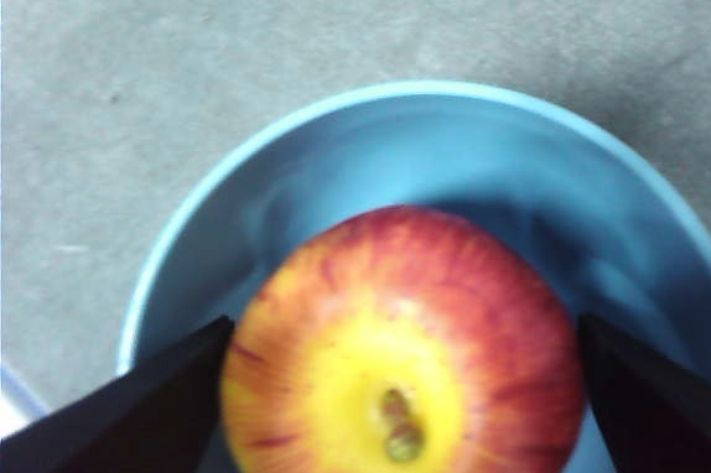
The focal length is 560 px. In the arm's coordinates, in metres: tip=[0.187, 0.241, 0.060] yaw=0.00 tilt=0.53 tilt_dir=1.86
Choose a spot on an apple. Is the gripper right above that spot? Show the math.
Apple: at (403, 355)
Spot straight below the gripper: (410, 332)
Error right in the image ≈ 0.003 m
Error up in the image ≈ -0.001 m
Image right, in the arm's axes = (cos(yaw), sin(yaw)) = (cos(0.00), sin(0.00)) = (1.000, 0.000)
Image up, in the arm's axes = (-sin(yaw), cos(yaw)) = (0.000, 1.000)
Move = error right × image right + error up × image up = 0.003 × (1.000, 0.000) + (-0.001) × (0.000, 1.000) = (0.003, -0.001) m
Goal = tip + move = (0.187, 0.241) + (0.003, -0.001) = (0.190, 0.240) m
Distance to move = √(0.003² + (-0.001)²) = 0.003 m
Lined up (within 0.02 m)? 0.003 < 0.02, so yes
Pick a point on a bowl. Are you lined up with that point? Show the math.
Bowl: at (409, 139)
Spot straight below the gripper: (410, 332)
Error right in the image ≈ -0.001 m
Error up in the image ≈ 0.044 m
Image right, in the arm's axes = (cos(yaw), sin(yaw)) = (cos(0.00), sin(0.00)) = (1.000, 0.000)
Image up, in the arm's axes = (-sin(yaw), cos(yaw)) = (0.000, 1.000)
Move = error right × image right + error up × image up = -0.001 × (1.000, 0.000) + 0.044 × (0.000, 1.000) = (-0.001, 0.044) m
Goal = tip + move = (0.187, 0.241) + (-0.001, 0.044) = (0.186, 0.285) m
Distance to move = √((-0.001)² + 0.044²) = 0.044 m
Lined up (within 0.02 m)? 0.044 ≥ 0.02, so no
